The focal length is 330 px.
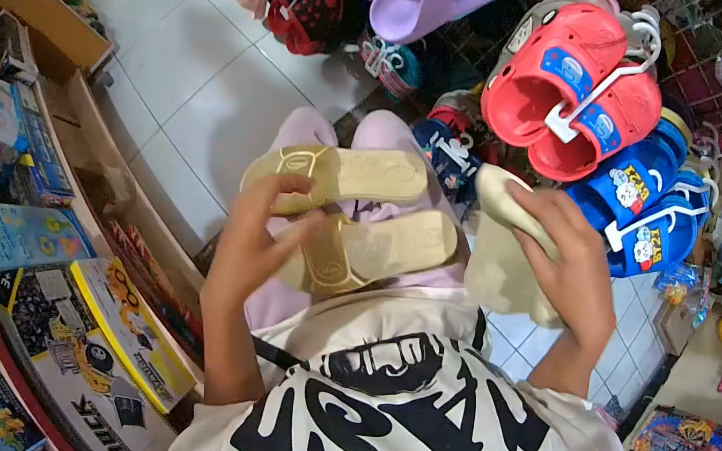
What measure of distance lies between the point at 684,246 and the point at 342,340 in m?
0.47

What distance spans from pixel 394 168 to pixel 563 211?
24.2cm

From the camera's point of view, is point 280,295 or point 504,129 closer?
point 504,129

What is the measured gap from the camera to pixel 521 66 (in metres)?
0.26

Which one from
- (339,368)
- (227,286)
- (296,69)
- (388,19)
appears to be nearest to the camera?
(227,286)

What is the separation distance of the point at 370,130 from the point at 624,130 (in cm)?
35.2

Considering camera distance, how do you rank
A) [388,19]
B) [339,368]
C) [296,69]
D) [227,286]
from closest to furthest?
1. [227,286]
2. [339,368]
3. [388,19]
4. [296,69]

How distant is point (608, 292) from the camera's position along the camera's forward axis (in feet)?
0.71

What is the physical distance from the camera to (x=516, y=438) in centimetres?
18.1

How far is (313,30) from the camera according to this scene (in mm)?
668

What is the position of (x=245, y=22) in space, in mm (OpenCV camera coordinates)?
(-399, -683, 918)

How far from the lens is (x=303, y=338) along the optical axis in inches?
15.33

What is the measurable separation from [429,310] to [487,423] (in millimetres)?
216

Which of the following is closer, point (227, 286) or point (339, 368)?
point (227, 286)

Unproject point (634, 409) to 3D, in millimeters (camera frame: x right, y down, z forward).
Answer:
(1443, 1011, 1086)

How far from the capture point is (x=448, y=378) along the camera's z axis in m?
0.25

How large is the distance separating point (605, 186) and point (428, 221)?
0.23 m

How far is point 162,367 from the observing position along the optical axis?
37.7 centimetres

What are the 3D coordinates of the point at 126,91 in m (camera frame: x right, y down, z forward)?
(-0.868, -0.479, 0.906)

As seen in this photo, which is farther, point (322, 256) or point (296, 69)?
point (296, 69)

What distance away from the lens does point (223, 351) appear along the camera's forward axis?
281 mm

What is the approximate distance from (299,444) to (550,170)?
37.6cm

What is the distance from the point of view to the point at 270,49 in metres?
0.93
